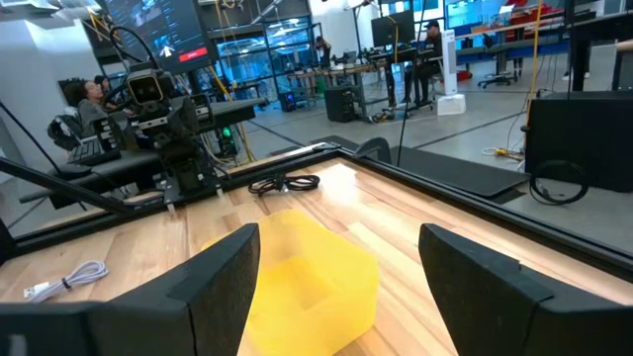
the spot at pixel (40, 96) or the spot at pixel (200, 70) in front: the spot at pixel (200, 70)
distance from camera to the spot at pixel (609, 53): 10 feet
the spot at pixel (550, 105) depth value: 6 feet
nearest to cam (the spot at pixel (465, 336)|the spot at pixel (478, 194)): the spot at pixel (465, 336)
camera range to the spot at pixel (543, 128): 7 feet
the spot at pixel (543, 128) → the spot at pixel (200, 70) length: 7 feet
